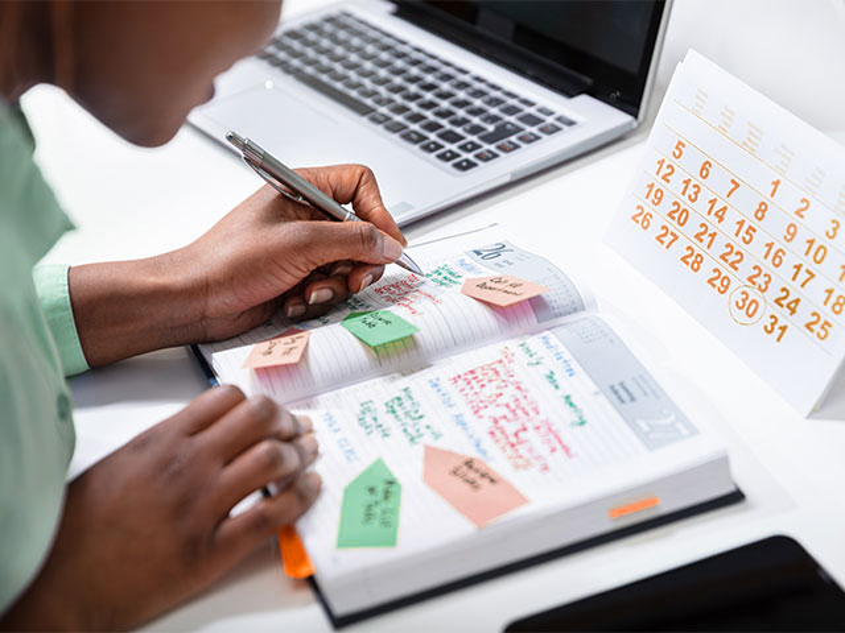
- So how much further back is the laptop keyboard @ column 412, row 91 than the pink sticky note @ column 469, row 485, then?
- 33.3 centimeters
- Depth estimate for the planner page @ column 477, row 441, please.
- 65.4 centimeters
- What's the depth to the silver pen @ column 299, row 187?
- 75.3 centimeters
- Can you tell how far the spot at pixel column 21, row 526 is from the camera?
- 58.1 centimeters
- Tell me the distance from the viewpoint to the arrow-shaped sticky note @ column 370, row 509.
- 62.5 centimeters
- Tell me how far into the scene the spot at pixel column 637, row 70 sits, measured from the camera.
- 90.4 centimeters
